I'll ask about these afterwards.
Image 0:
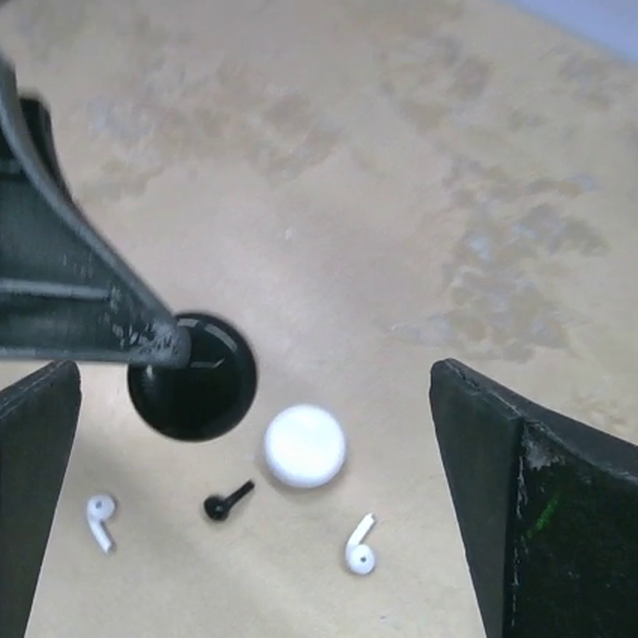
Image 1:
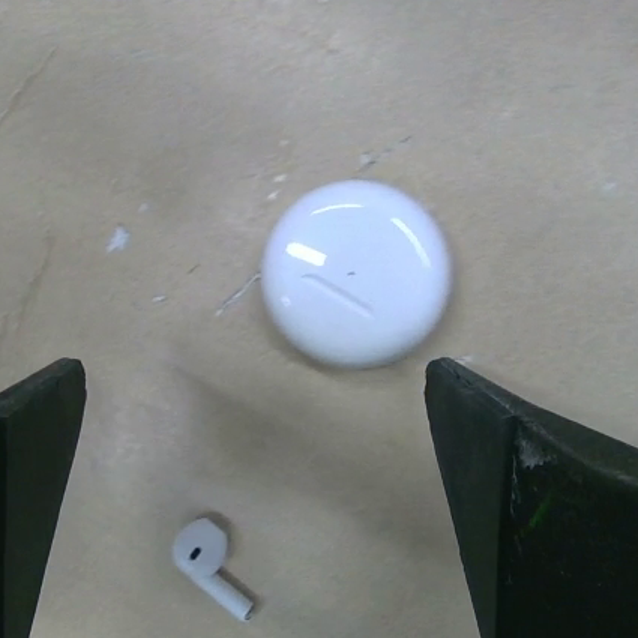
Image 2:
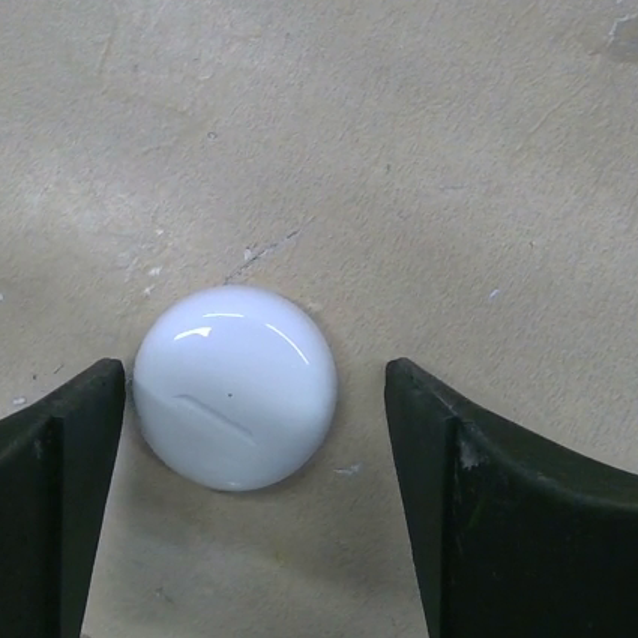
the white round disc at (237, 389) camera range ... 13.8 centimeters
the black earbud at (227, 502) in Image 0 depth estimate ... 34.5 centimeters
